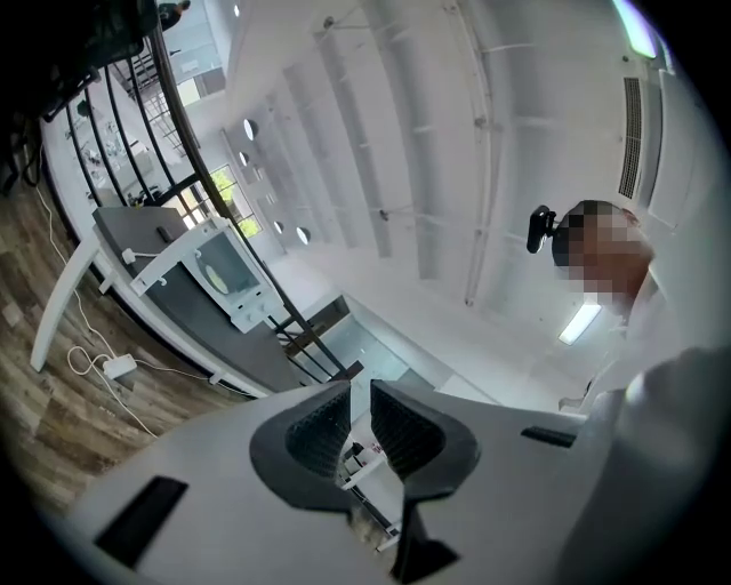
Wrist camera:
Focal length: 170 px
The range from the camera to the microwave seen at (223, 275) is 2.4 ft.
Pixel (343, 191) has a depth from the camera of 13.8 ft.
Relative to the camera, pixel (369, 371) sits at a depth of 15.5 ft.
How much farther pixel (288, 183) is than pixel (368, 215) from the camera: 3.5 ft.
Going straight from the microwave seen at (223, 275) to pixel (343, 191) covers 14.6 ft.
